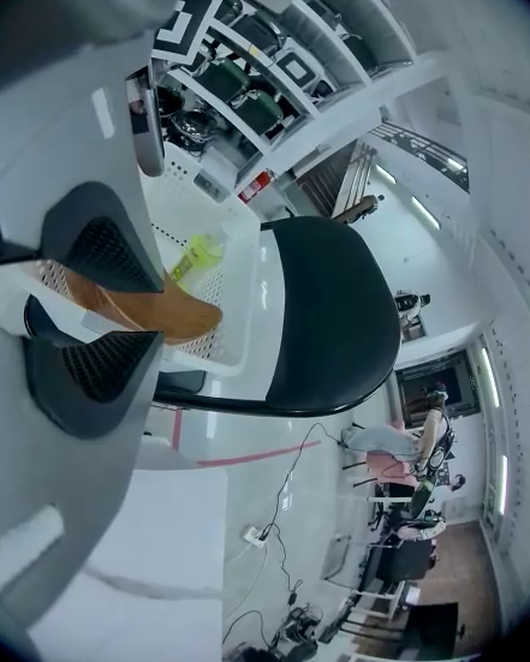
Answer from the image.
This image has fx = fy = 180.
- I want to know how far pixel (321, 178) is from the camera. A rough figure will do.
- About 316 cm.
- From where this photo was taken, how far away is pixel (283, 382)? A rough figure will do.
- About 24 cm.
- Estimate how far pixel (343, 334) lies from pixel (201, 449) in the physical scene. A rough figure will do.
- About 80 cm.
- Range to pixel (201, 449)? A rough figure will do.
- About 71 cm.
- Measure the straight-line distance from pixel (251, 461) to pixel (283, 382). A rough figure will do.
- About 91 cm.
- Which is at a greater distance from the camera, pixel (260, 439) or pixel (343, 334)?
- Pixel (260, 439).
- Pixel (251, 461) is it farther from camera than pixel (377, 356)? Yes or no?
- Yes.
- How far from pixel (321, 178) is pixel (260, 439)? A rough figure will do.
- About 471 cm.
